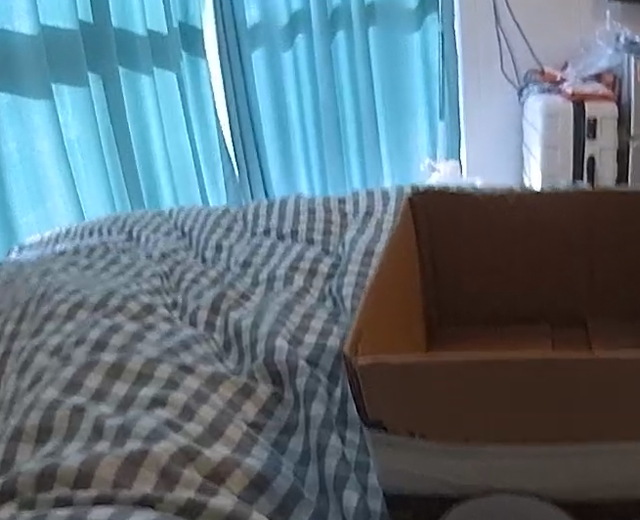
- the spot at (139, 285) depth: 0.505 meters
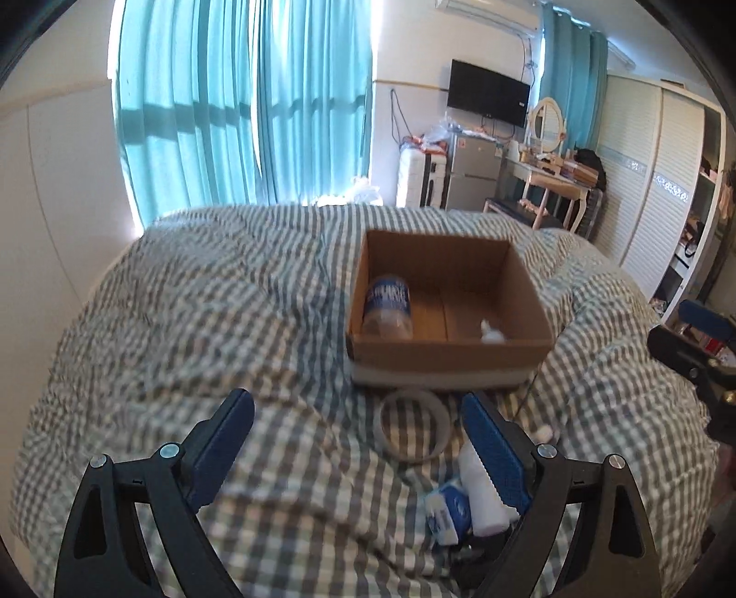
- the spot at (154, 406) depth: 0.205 meters
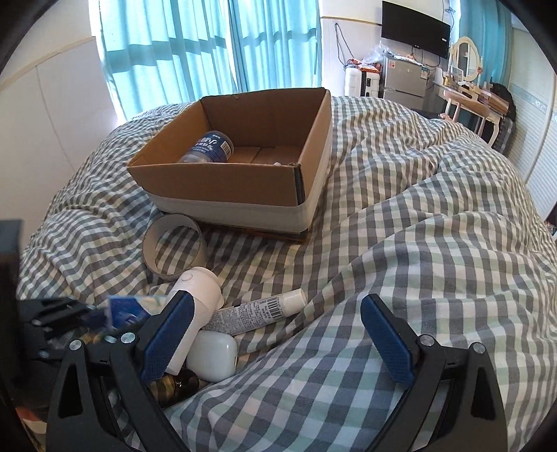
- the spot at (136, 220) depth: 0.277 meters
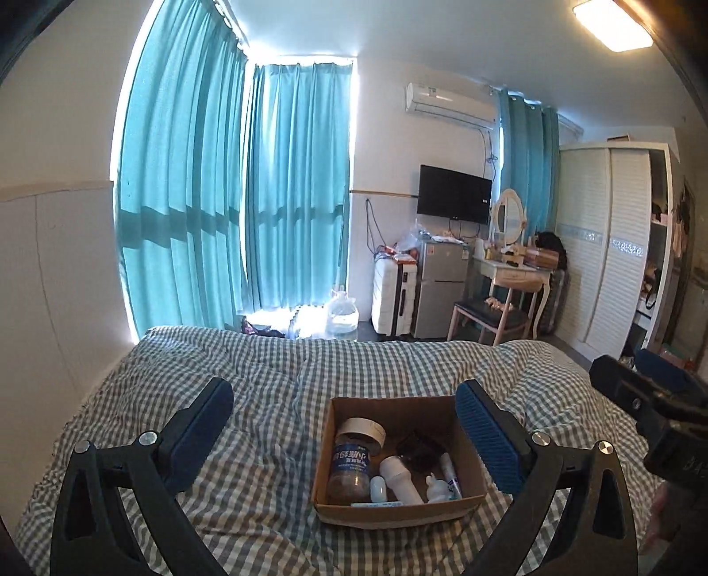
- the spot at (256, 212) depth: 2.201 meters
